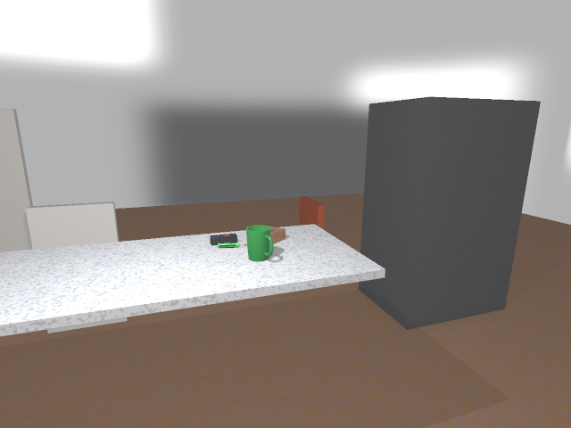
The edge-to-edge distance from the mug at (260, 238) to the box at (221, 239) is 14 centimetres.
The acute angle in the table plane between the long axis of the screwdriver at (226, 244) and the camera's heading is 83°.
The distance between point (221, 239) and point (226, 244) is 5 centimetres.
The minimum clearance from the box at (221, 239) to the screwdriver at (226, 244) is 2 centimetres.
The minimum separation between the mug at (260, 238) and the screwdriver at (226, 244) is 7 centimetres.
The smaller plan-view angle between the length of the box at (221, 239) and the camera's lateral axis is 19°.
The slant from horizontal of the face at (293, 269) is 0°.
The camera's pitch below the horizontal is 14°.
